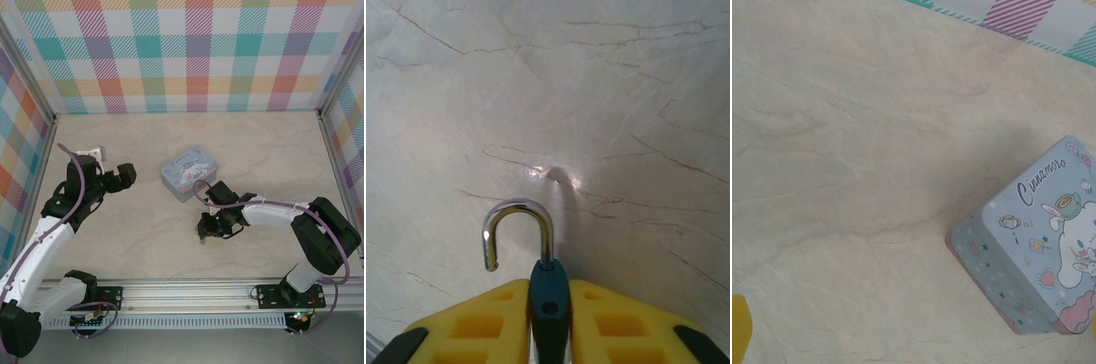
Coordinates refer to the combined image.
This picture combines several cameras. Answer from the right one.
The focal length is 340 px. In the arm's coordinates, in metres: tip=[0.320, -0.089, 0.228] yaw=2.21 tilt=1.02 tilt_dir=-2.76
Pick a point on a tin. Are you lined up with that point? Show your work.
Tin: pixel (1055, 236)
Spot straight below the gripper: (814, 353)
Error right in the picture: about 0.184 m
Error up in the picture: about 0.094 m
Picture right, in the arm's axes = (cos(yaw), sin(yaw)) = (cos(2.21), sin(2.21)) = (-0.597, 0.803)
Picture up, in the arm's axes = (-sin(yaw), cos(yaw)) = (-0.803, -0.597)
Move = error right * picture right + error up * picture up = 0.184 * (-0.597, 0.803) + 0.094 * (-0.803, -0.597) = (-0.185, 0.092) m
Target = tip + move = (0.320, -0.089) + (-0.185, 0.092) = (0.135, 0.003) m
Distance to move = sqrt((-0.185)^2 + 0.092^2) = 0.207 m
Lined up (within 0.02 m)? 0.207 >= 0.02, so no
